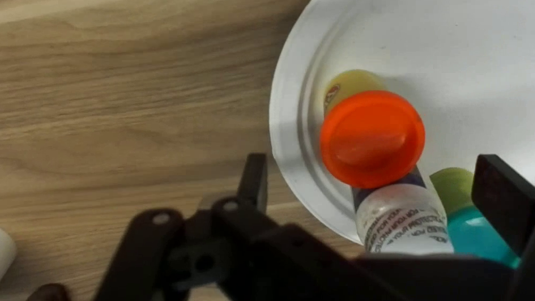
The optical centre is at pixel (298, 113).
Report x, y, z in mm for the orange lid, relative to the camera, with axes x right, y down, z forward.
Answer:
(35, 7, 180)
